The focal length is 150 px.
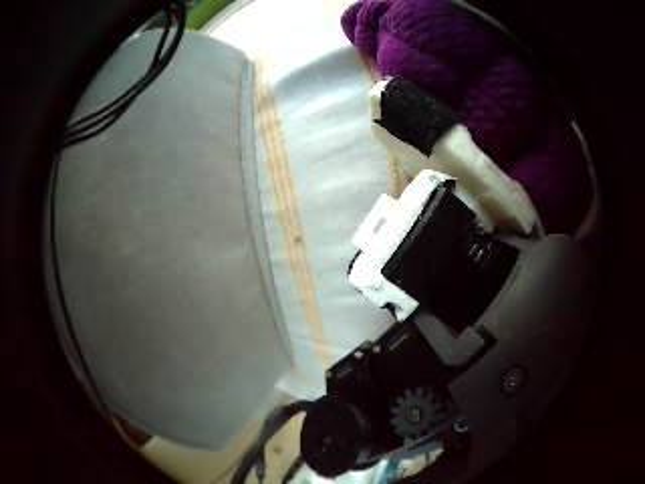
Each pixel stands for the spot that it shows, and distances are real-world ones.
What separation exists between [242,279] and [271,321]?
2.17 inches

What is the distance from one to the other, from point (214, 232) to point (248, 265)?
3.4cm

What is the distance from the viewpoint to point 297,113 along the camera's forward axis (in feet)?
0.22

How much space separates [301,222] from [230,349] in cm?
9.9

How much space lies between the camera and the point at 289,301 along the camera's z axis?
11.9cm

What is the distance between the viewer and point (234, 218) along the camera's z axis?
3.26 inches

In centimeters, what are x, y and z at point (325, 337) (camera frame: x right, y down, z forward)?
(0.4, 8.7, 12.0)

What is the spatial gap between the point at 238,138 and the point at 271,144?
21 millimetres

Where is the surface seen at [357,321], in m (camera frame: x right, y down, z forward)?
(0.026, 0.059, 0.099)

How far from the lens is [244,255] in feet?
0.30

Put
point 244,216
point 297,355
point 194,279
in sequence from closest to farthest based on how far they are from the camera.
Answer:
point 194,279 < point 244,216 < point 297,355

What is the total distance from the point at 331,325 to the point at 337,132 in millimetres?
128

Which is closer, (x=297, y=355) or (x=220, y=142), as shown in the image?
(x=220, y=142)

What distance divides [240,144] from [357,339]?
0.16 m

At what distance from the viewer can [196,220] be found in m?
0.06

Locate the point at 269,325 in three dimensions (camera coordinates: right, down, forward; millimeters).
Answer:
(-45, 76, 118)

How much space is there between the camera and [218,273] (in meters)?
0.07

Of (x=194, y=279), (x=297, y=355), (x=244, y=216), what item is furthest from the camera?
(x=297, y=355)

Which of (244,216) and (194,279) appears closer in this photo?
(194,279)

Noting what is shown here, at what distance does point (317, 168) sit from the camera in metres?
0.07

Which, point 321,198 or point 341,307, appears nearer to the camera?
point 321,198

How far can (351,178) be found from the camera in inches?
2.71

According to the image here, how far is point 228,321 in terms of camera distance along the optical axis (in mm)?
81
